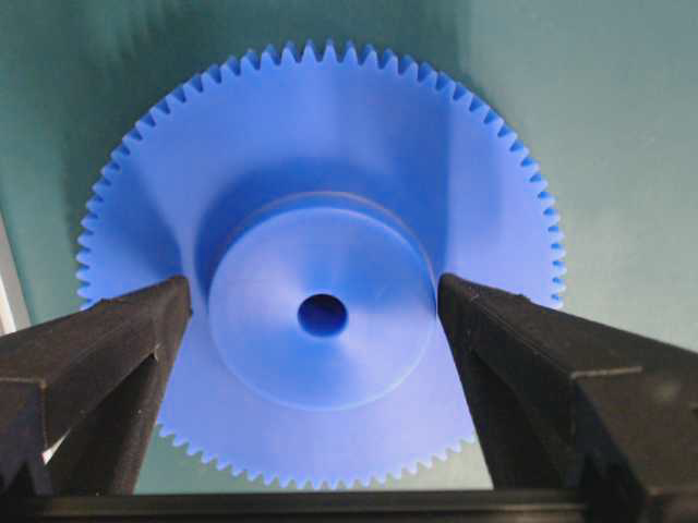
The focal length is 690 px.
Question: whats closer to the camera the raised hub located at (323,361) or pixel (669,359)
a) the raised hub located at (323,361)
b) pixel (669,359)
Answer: b) pixel (669,359)

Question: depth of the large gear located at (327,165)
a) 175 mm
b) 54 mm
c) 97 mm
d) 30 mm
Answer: a) 175 mm

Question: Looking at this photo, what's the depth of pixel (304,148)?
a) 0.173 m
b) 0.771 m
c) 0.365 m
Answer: a) 0.173 m

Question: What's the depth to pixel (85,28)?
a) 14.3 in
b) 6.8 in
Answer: b) 6.8 in

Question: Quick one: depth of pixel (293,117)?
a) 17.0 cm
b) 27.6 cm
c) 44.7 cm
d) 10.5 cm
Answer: a) 17.0 cm

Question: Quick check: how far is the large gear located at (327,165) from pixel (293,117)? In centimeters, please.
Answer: 1.5 cm

